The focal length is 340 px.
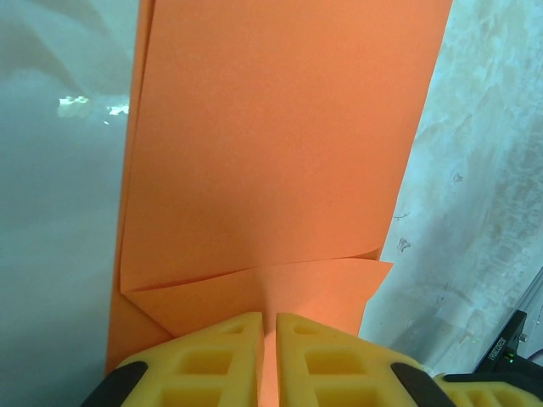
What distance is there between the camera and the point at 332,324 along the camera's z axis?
0.396ft

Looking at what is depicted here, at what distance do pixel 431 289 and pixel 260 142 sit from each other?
15.3 centimetres

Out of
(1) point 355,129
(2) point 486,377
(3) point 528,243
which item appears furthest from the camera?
(3) point 528,243

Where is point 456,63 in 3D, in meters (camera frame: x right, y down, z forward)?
(0.078, -0.059, 0.135)

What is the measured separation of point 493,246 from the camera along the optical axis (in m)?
0.252

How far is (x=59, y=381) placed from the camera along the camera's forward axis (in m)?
0.061

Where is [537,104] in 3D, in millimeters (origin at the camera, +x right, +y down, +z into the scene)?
(194, -73, 236)

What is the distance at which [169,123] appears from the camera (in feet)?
0.205

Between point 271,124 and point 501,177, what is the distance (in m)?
0.212

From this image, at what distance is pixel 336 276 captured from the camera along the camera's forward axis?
11.4cm

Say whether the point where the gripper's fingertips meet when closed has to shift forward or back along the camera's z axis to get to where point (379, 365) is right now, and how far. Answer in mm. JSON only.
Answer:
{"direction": "back", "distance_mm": 31}

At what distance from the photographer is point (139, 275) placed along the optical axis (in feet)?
0.218

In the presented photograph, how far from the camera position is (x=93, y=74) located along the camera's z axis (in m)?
0.052

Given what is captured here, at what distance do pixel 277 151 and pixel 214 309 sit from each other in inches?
1.64

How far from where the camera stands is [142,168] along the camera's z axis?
6.1 cm

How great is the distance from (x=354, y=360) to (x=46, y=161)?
0.221 ft

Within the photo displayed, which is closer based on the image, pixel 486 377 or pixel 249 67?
pixel 249 67

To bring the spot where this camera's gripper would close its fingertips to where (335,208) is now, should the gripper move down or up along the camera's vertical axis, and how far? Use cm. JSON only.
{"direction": "up", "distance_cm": 3.4}

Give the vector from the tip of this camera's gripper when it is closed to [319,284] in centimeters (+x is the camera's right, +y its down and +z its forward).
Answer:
(1.7, -0.9, 1.5)

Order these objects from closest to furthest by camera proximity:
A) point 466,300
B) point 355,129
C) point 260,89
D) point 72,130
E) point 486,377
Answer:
point 72,130 → point 260,89 → point 355,129 → point 486,377 → point 466,300

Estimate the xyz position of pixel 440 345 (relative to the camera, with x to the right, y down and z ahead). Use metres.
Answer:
(0.118, 0.094, 0.224)

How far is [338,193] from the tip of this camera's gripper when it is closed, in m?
0.045

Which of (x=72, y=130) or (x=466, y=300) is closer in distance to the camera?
(x=72, y=130)

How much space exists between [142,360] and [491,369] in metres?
0.391

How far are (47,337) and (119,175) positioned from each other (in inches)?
1.22

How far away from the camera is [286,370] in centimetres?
6.3

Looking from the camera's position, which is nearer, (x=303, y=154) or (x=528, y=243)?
(x=303, y=154)
